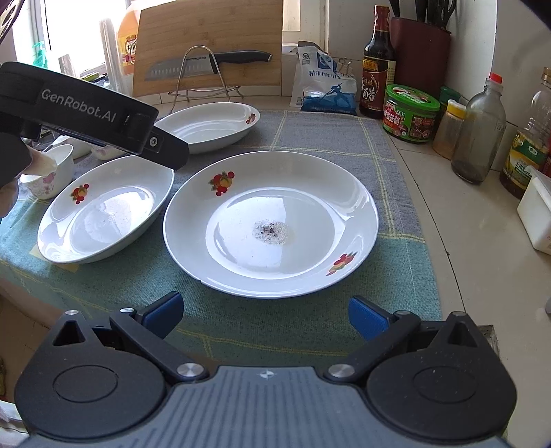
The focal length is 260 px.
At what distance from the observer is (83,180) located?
26.8 cm

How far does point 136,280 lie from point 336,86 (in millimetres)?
446

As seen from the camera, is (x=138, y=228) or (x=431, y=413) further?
(x=138, y=228)

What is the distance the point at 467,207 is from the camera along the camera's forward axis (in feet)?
0.818

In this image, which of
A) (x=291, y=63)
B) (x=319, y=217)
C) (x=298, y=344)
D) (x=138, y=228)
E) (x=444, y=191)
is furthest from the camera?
(x=291, y=63)

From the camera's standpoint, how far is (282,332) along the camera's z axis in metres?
0.162

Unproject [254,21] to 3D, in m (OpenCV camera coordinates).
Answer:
(-0.038, -0.431, 0.375)

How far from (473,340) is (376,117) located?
18.51 inches

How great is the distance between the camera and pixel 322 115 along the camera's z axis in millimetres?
422

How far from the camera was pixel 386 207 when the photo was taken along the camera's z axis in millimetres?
244

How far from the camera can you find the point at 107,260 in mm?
206

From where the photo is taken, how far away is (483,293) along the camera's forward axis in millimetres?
167

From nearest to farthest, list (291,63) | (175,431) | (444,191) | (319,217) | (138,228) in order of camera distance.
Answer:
(175,431) → (138,228) → (319,217) → (444,191) → (291,63)

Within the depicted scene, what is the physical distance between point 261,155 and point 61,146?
14.69 inches

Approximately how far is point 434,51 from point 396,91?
0.137m

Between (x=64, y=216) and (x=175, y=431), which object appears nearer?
(x=175, y=431)

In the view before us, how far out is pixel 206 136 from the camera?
0.357 m

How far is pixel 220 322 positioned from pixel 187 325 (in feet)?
0.081

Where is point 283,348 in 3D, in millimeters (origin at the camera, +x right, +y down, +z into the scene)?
(7, 72, 155)

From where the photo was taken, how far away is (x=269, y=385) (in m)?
0.051

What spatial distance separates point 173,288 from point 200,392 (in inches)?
6.01

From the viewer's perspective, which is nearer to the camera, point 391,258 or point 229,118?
point 391,258

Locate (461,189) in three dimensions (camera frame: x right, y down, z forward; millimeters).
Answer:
(256, -66, 276)
